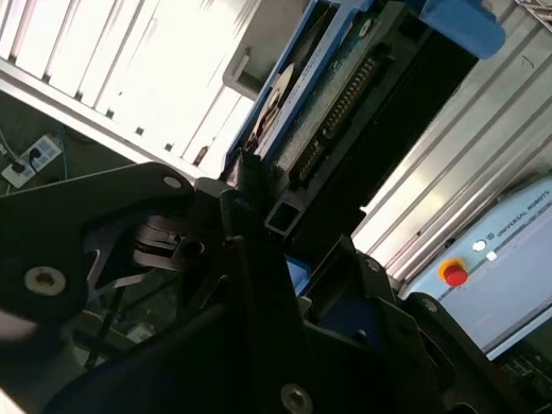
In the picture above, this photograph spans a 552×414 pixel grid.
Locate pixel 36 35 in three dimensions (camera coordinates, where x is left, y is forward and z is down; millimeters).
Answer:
(268, 462, -192)

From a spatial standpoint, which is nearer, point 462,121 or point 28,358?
point 28,358

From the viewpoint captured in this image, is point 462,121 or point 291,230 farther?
point 462,121

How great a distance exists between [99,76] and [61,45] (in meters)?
0.051

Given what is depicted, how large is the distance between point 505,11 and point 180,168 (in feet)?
1.354

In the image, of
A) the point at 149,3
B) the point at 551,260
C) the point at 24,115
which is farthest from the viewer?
the point at 24,115

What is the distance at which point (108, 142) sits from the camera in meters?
0.523

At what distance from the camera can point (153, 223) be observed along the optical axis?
0.336 feet

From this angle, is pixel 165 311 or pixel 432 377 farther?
pixel 165 311

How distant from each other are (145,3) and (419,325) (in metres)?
0.458

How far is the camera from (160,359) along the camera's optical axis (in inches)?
2.62

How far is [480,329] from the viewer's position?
65.8 cm

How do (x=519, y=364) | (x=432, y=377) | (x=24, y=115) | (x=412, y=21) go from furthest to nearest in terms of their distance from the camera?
(x=519, y=364)
(x=24, y=115)
(x=412, y=21)
(x=432, y=377)

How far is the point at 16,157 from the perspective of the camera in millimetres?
1376

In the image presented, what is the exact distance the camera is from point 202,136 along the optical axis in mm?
528

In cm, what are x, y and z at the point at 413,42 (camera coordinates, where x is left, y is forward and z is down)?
(-3.5, 10.9, -4.1)

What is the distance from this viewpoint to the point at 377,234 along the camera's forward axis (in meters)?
0.609

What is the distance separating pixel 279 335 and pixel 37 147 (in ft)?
5.024

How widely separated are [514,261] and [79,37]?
626 mm

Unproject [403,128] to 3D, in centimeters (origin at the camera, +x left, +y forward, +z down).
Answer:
(-3.5, 11.7, -2.1)

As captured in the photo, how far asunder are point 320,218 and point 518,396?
6.6 cm

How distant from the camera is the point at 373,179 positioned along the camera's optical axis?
123 mm

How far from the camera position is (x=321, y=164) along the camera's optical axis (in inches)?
4.95
